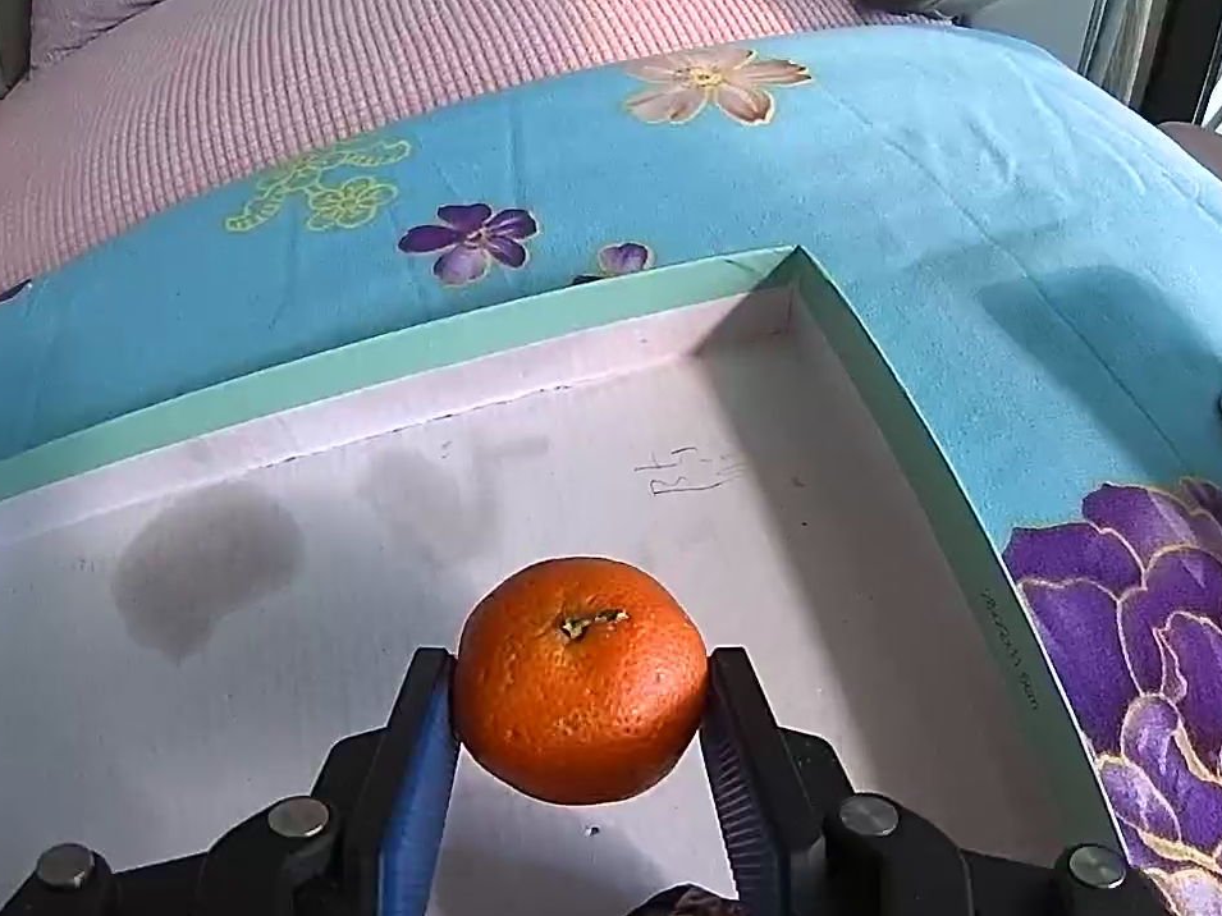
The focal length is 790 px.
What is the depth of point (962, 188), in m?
0.25
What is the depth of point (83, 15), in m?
0.52
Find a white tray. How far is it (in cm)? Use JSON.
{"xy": [124, 637], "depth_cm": 18.6}
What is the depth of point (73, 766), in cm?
16.5
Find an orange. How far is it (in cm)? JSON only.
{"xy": [579, 665], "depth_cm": 10.5}
